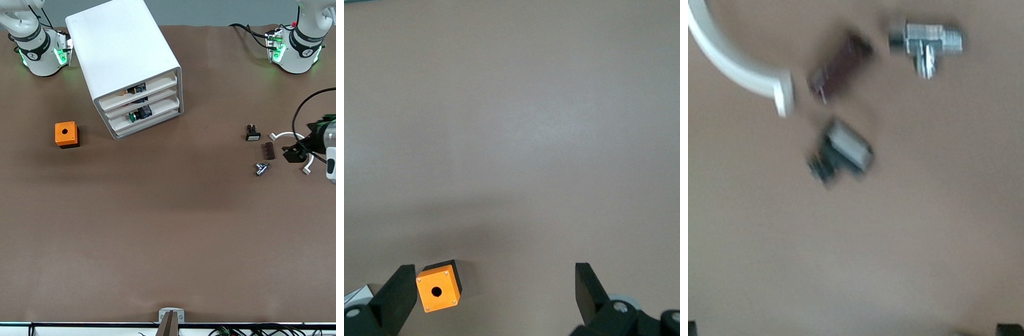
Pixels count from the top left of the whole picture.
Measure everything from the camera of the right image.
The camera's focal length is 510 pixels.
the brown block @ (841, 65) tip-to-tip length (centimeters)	6.7
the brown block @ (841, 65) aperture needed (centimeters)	2.9
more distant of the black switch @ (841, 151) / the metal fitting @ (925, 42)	black switch
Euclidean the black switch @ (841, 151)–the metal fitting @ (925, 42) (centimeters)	12.8
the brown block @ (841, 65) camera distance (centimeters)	41.7
